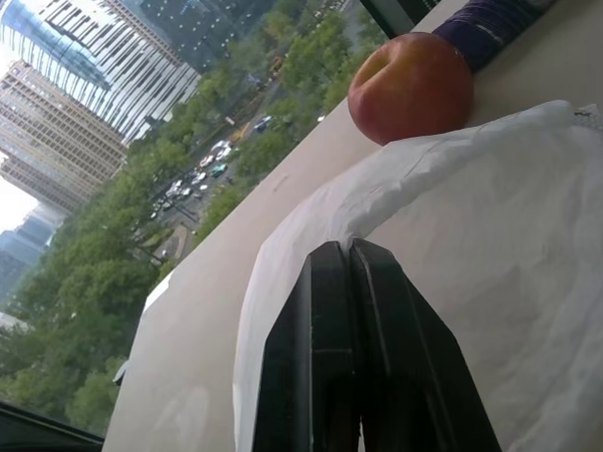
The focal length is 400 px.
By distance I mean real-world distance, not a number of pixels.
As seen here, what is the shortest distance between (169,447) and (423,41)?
388 millimetres

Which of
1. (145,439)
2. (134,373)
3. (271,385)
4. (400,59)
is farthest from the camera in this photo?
(134,373)

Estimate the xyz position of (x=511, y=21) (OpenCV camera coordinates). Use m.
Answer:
(0.166, -0.162, 0.304)

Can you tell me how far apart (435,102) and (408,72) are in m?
0.028

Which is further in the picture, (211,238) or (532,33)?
(211,238)

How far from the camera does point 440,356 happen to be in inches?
2.40

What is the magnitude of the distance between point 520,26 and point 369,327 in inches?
13.38

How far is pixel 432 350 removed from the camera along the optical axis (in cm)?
6.1

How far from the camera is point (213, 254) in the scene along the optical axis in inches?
22.16

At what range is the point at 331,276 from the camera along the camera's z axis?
0.076 meters

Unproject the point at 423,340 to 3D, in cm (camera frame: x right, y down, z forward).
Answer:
(2.0, 1.8, 6.3)

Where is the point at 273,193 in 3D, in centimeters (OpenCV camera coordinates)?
(-3.8, -4.4, 53.3)

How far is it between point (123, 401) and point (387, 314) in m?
0.517

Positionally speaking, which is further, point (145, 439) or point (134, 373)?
point (134, 373)

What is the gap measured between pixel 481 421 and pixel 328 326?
0.026 meters

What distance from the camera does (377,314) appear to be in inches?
2.58

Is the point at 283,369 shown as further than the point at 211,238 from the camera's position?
No

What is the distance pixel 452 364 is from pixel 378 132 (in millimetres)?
254

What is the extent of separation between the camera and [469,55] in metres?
0.315

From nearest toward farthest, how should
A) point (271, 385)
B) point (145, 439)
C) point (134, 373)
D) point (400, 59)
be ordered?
point (271, 385) → point (400, 59) → point (145, 439) → point (134, 373)

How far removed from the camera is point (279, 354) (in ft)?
0.208

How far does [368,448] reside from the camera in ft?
0.210

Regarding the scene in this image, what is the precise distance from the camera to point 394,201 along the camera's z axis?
9.6 centimetres
